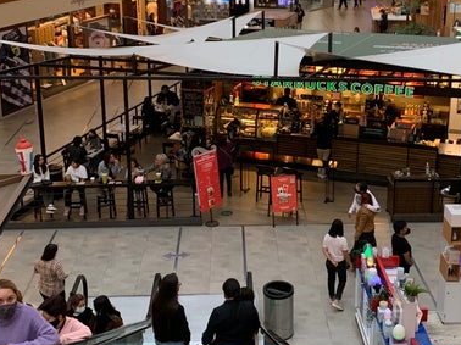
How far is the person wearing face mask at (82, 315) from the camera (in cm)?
722.3
